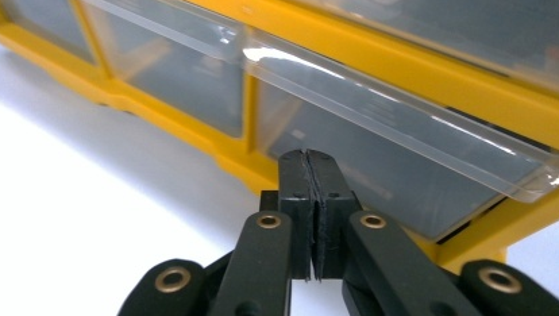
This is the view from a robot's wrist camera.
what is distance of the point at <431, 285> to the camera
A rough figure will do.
about 53 mm
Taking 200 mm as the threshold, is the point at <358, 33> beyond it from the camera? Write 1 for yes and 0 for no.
0
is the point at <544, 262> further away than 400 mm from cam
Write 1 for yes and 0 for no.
0
